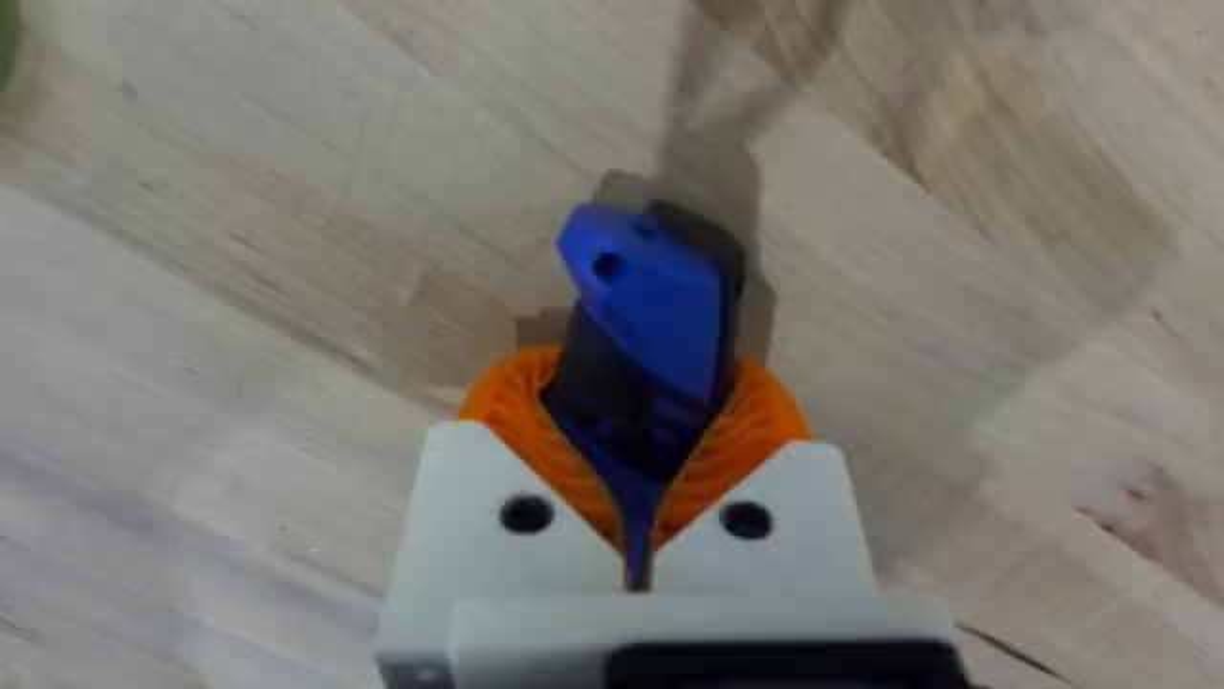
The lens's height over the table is 17.3 cm.
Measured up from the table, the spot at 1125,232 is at 0.0 cm.
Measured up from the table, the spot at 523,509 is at 8.9 cm.
